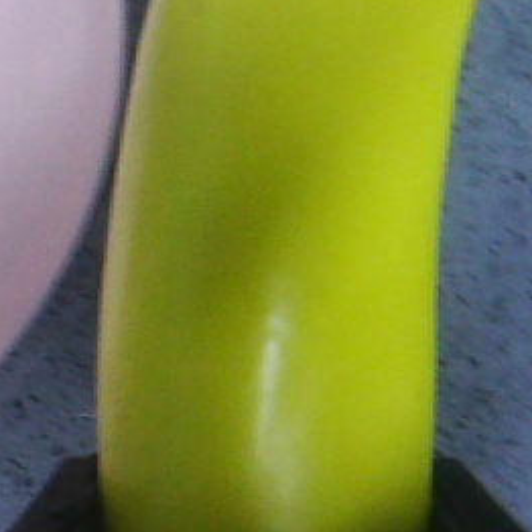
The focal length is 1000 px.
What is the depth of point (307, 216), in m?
0.099
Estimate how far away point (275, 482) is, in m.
0.097
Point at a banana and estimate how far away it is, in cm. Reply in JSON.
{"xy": [269, 301], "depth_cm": 9.8}
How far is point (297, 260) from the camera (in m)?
0.098
